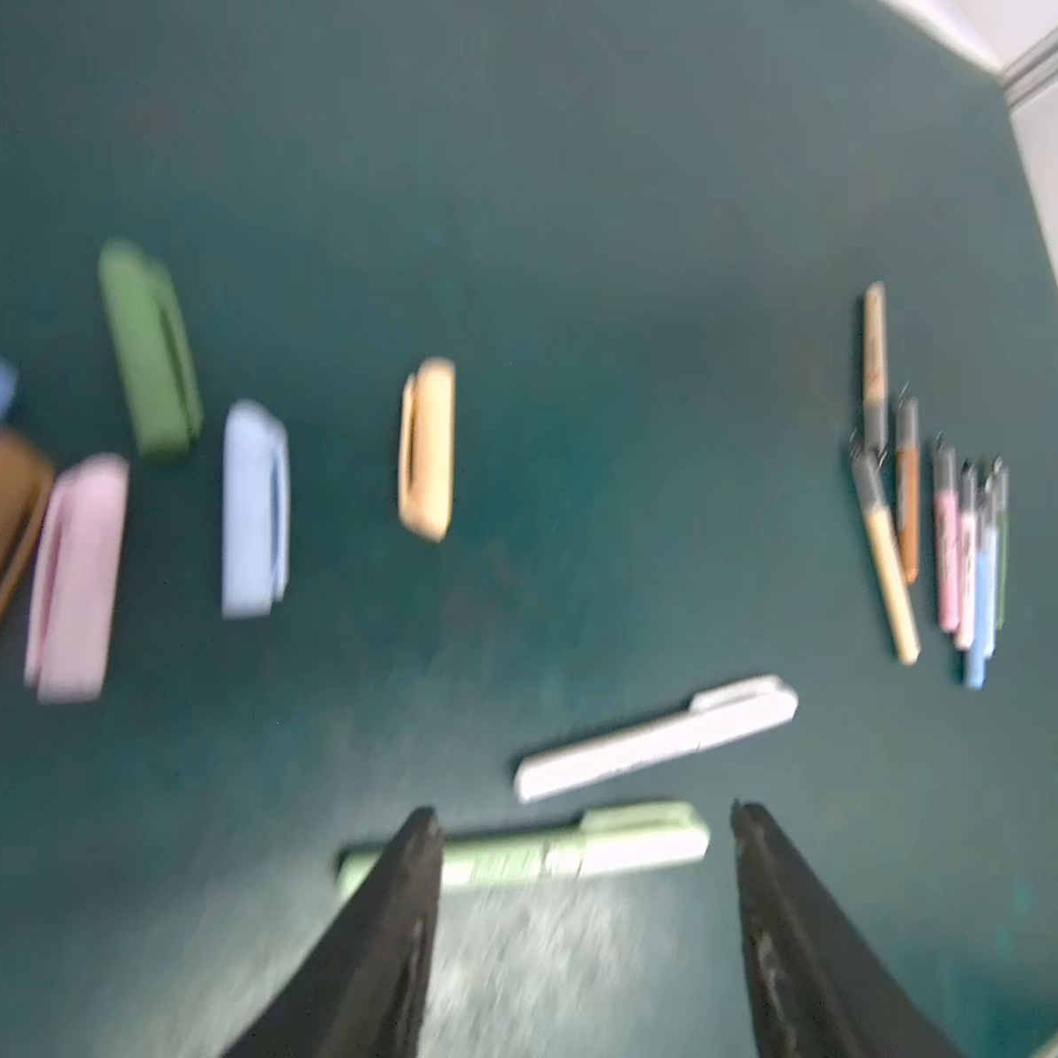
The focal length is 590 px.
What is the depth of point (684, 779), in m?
0.25
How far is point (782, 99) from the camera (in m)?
0.40
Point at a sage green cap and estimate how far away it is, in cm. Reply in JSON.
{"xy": [152, 353], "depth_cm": 17.8}
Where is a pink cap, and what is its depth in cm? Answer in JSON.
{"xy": [77, 578], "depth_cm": 15.9}
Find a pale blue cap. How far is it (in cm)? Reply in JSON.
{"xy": [256, 508], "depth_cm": 18.4}
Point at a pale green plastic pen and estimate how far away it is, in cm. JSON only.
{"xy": [526, 852], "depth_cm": 20.2}
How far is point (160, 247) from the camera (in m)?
0.20
